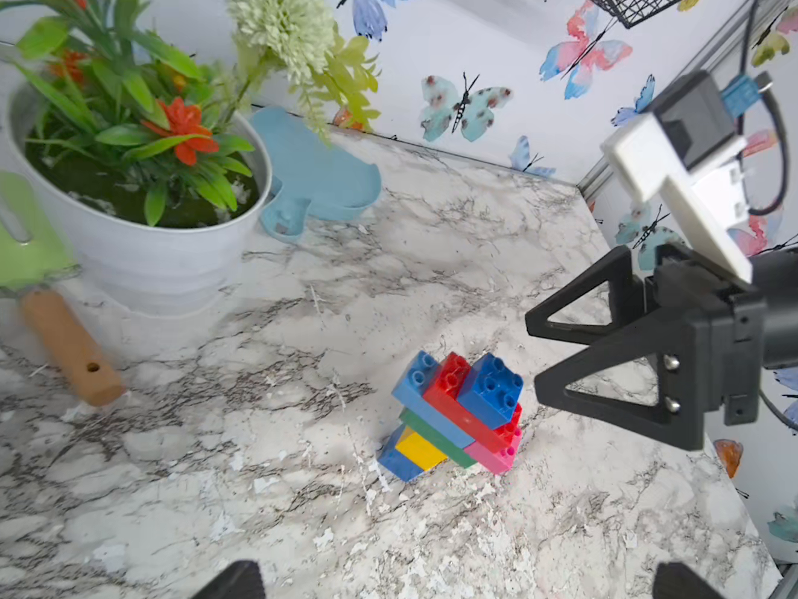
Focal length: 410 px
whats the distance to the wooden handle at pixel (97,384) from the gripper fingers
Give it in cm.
approx 27.6 cm

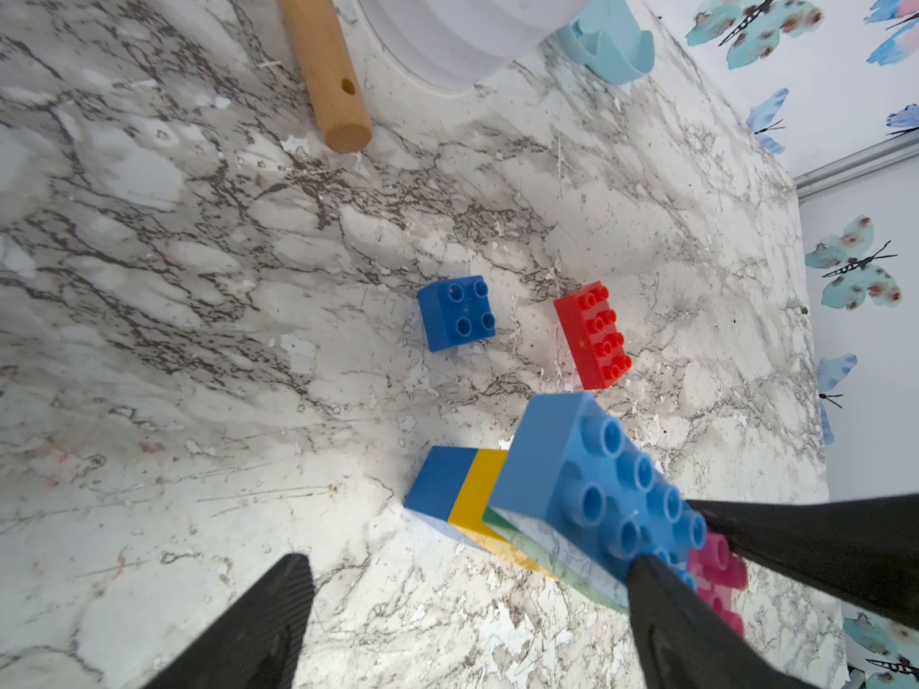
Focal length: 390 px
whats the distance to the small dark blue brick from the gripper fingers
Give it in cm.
approx 11.9 cm

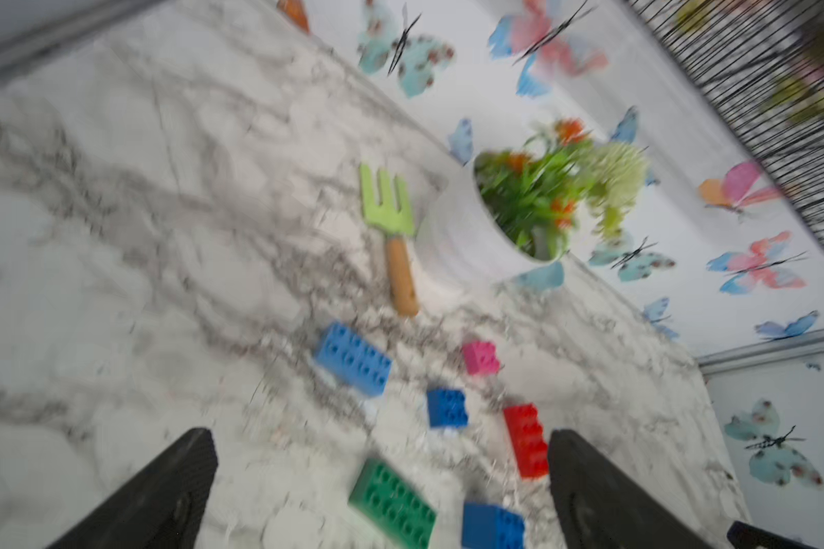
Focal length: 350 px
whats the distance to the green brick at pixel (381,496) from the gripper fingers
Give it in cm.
approx 20.1 cm

